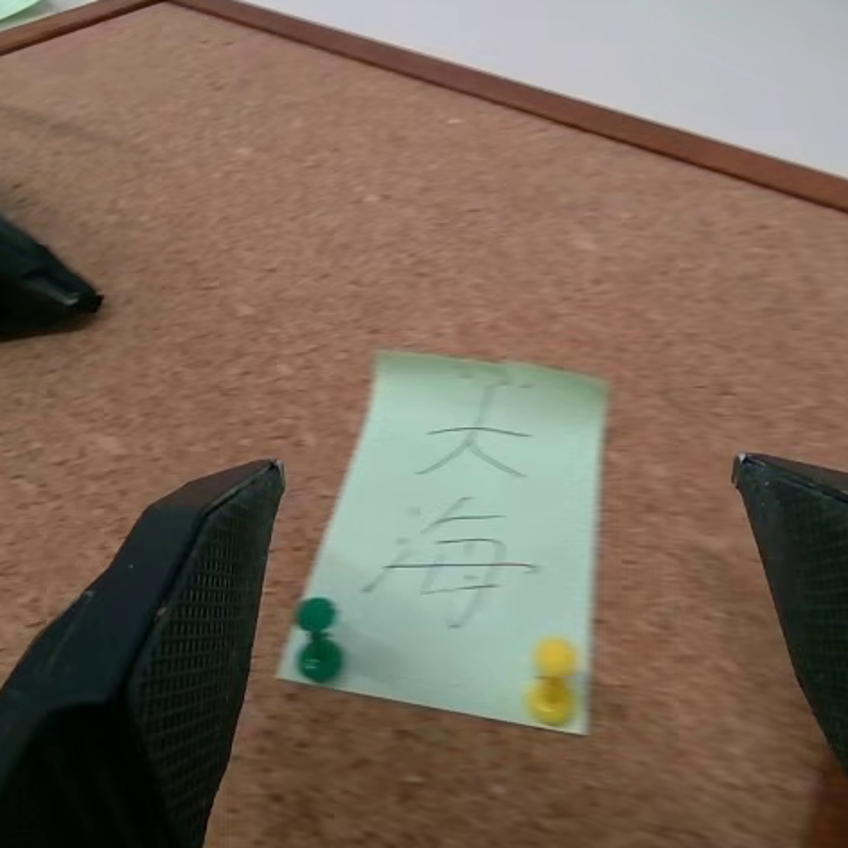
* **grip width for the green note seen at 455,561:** 1.9 inches
